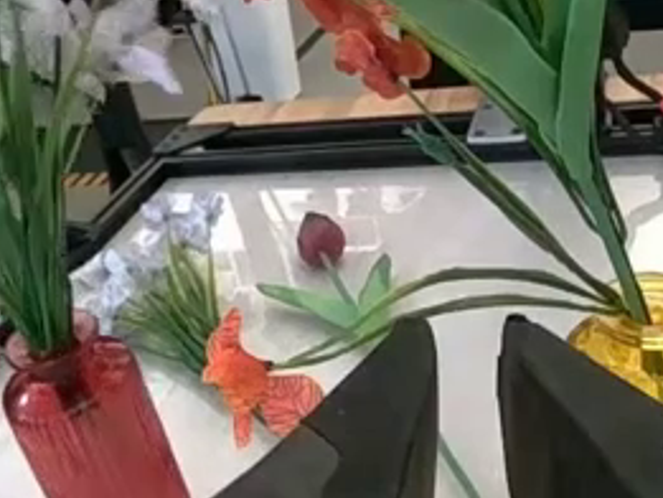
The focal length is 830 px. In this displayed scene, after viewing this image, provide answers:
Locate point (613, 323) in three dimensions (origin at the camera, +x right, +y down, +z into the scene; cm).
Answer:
(11.0, 2.9, 31.4)

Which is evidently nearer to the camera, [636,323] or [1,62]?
[1,62]

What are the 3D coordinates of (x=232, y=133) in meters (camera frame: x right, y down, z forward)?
(-0.093, -0.111, 0.789)

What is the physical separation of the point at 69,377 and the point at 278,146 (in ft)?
1.497

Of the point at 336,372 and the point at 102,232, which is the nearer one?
the point at 336,372

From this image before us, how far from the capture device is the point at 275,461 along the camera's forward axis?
0.069 meters

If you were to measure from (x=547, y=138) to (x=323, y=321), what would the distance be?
0.301m

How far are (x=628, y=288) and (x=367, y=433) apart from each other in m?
0.247

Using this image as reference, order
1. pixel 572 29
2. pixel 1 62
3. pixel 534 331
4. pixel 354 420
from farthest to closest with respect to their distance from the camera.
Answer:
pixel 1 62, pixel 572 29, pixel 534 331, pixel 354 420

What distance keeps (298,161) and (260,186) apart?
4.2cm

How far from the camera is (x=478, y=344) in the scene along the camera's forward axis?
0.470 m

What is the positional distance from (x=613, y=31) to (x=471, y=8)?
506 mm

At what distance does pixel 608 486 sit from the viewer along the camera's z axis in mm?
65

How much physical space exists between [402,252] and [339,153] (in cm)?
16.5

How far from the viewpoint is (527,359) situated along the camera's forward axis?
0.297ft

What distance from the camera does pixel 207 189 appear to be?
71.9 centimetres

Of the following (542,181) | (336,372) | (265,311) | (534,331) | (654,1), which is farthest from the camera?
(654,1)

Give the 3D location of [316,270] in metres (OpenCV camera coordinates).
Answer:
(-0.009, 0.014, 0.571)

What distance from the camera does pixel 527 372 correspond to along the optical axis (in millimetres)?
88

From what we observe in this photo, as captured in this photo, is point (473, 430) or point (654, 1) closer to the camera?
point (473, 430)

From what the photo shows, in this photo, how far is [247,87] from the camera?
322.4 cm

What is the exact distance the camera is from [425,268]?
0.549m

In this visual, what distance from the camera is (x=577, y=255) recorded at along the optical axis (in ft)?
1.725
